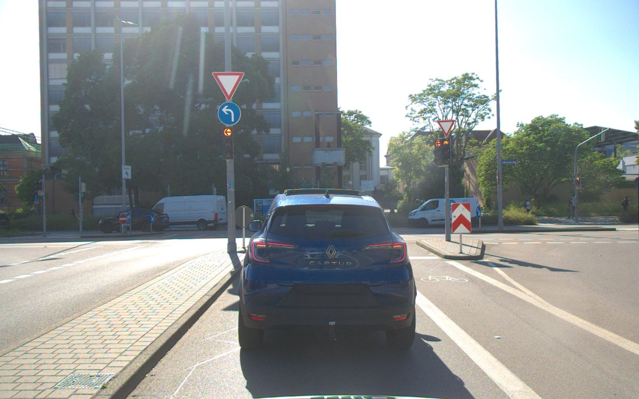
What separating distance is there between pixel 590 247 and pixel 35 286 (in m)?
14.3

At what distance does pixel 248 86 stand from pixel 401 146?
30685mm

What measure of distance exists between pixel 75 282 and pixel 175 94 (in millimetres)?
44669

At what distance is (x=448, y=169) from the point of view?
38887 millimetres

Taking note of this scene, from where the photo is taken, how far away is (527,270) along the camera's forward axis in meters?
11.3

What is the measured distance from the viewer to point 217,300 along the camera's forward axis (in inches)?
310

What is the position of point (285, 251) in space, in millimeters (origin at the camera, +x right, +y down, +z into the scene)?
(-370, 489, 5017)

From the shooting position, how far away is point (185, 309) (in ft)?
22.4

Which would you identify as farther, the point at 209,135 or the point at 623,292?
the point at 209,135

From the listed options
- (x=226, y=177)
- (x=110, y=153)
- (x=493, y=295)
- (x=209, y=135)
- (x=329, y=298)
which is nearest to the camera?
(x=329, y=298)

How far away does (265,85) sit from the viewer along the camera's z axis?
184 ft

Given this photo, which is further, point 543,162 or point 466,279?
point 543,162

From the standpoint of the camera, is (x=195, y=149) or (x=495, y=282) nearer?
(x=495, y=282)

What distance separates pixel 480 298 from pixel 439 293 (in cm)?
68

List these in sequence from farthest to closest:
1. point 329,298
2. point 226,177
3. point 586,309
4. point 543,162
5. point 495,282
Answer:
point 226,177, point 543,162, point 495,282, point 586,309, point 329,298

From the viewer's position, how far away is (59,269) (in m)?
12.5

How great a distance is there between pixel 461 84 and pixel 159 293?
63.8 meters

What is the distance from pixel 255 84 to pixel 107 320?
50.6 meters

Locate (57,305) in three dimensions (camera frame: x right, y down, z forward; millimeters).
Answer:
(-3951, 1532, 7936)

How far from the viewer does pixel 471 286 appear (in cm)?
930

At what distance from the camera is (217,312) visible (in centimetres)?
719

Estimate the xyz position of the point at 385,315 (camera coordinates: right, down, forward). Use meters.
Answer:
(0.57, 1.06, 5.01)

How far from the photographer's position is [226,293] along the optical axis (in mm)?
8583
